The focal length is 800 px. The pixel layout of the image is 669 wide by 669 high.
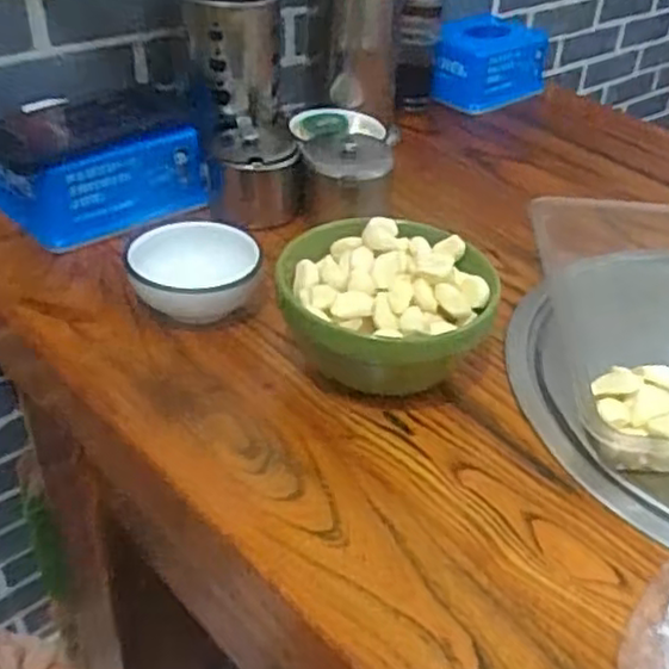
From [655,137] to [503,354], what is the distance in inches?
19.35

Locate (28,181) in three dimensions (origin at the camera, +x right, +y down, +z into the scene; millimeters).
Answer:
(-243, -120, 671)

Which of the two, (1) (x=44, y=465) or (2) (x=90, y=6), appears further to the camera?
(1) (x=44, y=465)

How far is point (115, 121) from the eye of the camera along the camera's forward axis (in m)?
0.720

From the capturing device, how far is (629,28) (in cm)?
141.6

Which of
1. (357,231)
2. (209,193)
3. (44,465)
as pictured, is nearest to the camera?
(357,231)

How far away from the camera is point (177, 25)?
0.760m

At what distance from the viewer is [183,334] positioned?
0.603 meters

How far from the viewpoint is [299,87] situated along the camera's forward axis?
0.946 metres

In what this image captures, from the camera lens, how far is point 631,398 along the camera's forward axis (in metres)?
0.501

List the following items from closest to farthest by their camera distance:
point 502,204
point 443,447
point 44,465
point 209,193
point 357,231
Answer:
point 443,447 → point 357,231 → point 209,193 → point 502,204 → point 44,465

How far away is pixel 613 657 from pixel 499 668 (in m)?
0.061

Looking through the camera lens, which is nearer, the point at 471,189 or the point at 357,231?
the point at 357,231

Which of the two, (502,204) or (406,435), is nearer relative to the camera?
(406,435)

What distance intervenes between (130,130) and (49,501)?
0.477 meters

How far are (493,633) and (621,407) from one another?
17.4cm

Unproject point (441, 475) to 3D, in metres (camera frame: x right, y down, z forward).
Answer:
(0.070, 0.092, 0.509)

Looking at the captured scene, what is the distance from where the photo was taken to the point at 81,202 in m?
0.677

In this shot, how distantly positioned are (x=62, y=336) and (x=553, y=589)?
388 mm

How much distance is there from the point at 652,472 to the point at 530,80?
67.6 centimetres

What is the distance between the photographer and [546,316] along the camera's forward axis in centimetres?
66.3

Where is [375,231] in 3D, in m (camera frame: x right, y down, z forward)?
(0.030, -0.072, 0.572)

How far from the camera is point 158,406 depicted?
54.0cm
